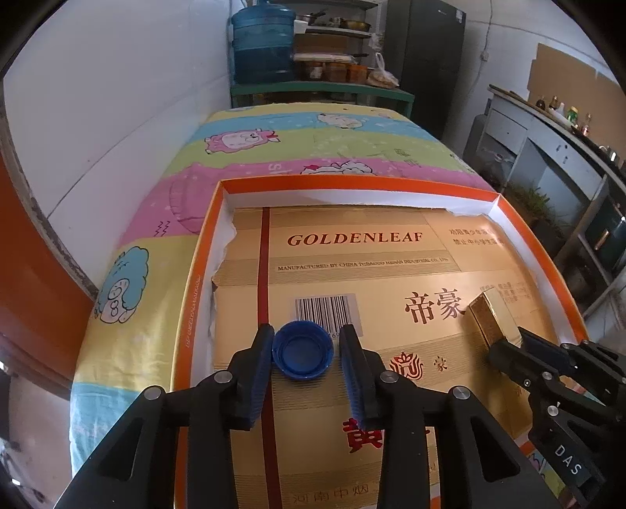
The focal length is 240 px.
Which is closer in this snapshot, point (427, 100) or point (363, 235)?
point (363, 235)

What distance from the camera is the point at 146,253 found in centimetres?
16.8

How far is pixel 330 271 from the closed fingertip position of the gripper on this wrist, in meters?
0.044

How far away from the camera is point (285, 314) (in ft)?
0.433

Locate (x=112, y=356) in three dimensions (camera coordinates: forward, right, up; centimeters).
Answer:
(11.1, -12.8, -5.8)

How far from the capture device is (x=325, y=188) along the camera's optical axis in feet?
0.637

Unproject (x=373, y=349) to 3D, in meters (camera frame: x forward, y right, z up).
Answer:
(0.123, 0.035, -0.044)

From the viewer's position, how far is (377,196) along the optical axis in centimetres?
20.2

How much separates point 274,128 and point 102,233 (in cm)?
31.5

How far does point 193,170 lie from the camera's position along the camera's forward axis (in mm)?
256

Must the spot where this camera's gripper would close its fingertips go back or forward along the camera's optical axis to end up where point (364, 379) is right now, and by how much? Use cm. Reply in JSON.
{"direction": "back", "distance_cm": 5.3}

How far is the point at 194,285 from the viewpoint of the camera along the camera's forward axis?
120mm

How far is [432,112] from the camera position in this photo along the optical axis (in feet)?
5.348

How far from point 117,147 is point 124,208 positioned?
0.068 metres

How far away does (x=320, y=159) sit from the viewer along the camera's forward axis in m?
0.276

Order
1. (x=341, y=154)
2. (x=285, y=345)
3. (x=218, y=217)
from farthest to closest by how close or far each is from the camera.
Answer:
(x=341, y=154), (x=218, y=217), (x=285, y=345)

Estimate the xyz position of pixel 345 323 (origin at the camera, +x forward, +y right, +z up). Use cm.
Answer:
(13.1, 2.1, -3.1)

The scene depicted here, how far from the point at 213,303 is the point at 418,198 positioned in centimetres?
19.7

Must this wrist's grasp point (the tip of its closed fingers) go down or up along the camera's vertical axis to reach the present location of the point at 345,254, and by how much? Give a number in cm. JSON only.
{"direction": "up", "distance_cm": 4.5}

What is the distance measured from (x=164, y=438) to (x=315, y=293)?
0.111m

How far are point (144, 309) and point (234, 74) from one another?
1041 mm

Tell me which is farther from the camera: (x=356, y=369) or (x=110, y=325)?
(x=110, y=325)

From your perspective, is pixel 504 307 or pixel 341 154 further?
pixel 341 154

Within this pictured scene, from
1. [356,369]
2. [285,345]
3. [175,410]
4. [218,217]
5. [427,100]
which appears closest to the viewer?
[175,410]

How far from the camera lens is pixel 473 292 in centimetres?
15.0

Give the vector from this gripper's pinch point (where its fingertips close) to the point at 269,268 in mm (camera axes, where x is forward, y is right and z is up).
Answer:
(25, -25, 35)

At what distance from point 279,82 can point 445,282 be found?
1.007 metres
